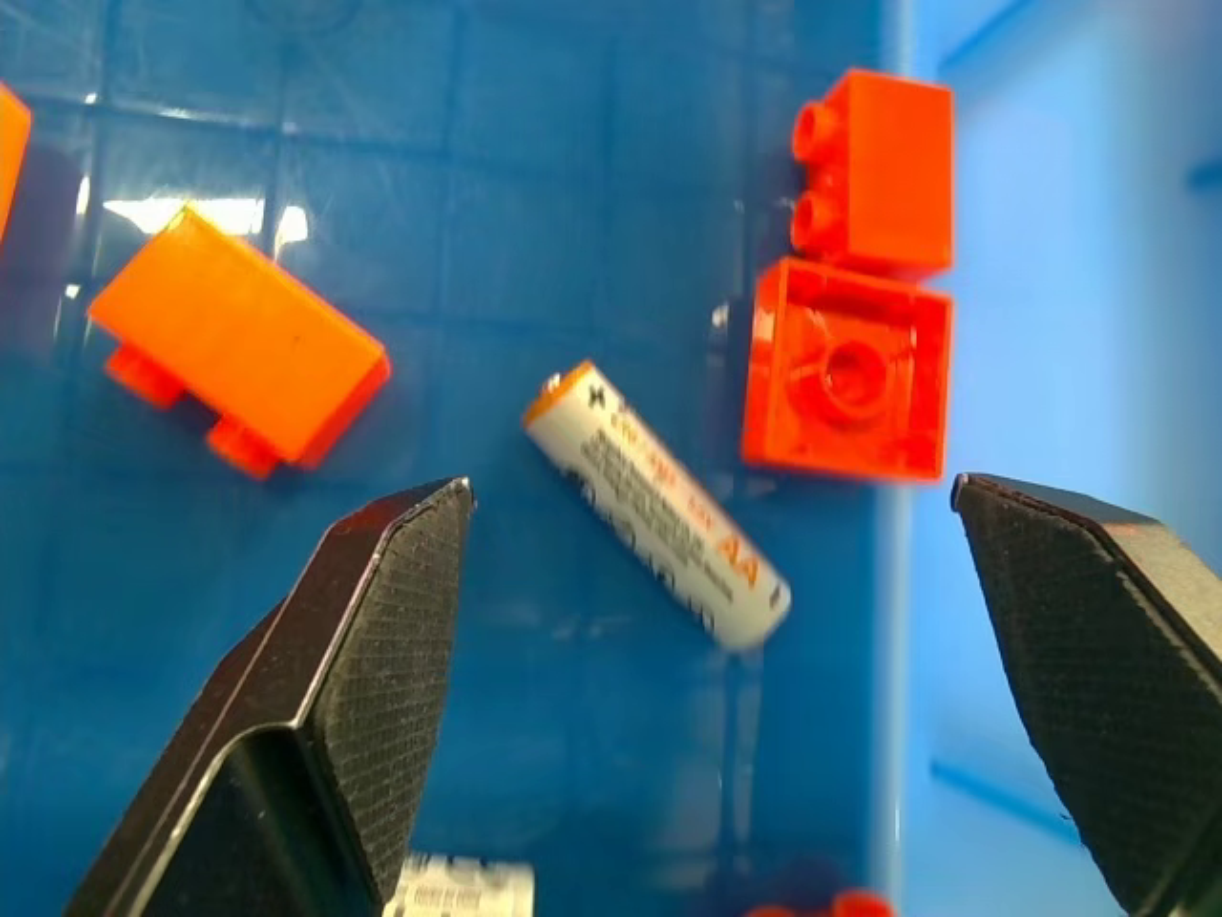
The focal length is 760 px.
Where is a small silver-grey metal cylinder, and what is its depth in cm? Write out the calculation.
Location: (659, 503)
Endpoints: (546, 382), (771, 635)
Apparent size = √((771 - 546)² + (635 - 382)²) = 339 px
Physical size ≈ 5.4 cm
Distance from the camera = focal length · physical size / apparent size = 760 · 5.4 / 339 = 12.1 cm
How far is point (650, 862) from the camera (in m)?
0.12
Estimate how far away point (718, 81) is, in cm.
14.5
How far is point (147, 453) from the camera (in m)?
0.11
